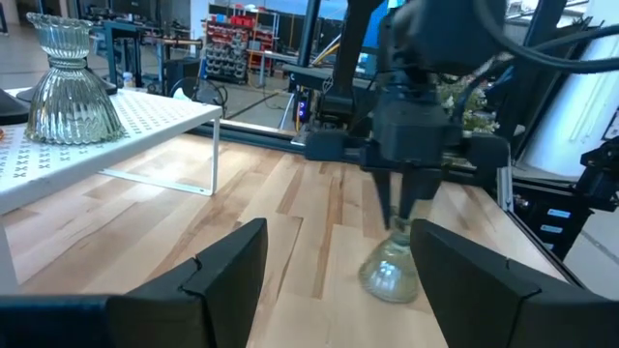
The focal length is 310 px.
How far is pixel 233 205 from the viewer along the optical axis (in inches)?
18.52

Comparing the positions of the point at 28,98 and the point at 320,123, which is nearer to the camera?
the point at 28,98

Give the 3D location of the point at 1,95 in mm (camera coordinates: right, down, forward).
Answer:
(-283, -75, 283)

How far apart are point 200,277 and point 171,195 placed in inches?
17.53

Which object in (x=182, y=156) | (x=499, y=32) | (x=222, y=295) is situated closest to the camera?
(x=222, y=295)

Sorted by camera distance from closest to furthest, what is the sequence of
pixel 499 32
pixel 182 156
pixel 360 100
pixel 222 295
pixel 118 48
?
pixel 222 295 → pixel 499 32 → pixel 182 156 → pixel 360 100 → pixel 118 48

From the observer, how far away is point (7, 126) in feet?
0.882

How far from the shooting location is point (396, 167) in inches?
12.06

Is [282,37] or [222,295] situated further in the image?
[282,37]

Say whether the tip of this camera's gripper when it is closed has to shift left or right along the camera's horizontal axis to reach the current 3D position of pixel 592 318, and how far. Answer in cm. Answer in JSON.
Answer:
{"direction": "right", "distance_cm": 3.1}

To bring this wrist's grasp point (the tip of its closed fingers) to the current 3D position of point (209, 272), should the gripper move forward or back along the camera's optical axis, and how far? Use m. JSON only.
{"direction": "back", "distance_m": 0.042}

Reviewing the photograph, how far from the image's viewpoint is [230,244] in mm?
83

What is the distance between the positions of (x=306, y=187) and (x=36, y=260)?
0.381 m

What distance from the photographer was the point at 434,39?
0.669 ft

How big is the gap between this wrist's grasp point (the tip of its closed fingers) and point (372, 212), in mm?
422

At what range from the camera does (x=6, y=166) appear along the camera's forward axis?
0.666 feet

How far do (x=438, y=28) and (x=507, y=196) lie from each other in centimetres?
53.4

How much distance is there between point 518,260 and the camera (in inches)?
17.62

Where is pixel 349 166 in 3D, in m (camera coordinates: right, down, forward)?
(0.085, -0.024, 0.716)

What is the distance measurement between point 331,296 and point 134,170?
1.311 ft

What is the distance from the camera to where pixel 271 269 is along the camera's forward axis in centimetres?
34.8

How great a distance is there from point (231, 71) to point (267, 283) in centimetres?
400.5

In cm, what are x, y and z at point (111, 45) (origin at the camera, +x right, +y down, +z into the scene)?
(-217.0, -142.1, 335.2)

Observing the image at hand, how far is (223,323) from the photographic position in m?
0.068

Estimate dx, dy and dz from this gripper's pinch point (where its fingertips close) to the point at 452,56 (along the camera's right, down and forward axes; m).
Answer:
(0.082, -0.099, 0.096)

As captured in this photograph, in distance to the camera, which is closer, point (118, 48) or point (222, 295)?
point (222, 295)

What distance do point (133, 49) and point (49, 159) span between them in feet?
13.017
